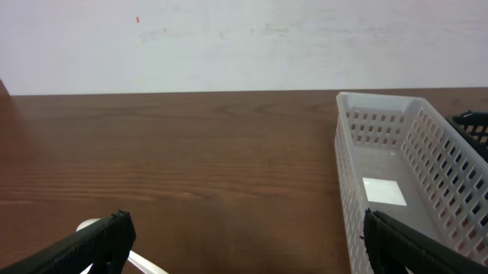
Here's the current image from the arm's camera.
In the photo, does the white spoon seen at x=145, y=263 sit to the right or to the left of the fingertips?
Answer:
left
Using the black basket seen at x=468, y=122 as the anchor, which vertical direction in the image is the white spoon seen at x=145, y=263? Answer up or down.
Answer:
down
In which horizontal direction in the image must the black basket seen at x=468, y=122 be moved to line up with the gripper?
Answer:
left
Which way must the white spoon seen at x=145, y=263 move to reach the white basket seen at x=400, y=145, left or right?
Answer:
right
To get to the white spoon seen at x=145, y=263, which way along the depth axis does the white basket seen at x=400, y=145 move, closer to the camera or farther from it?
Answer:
closer
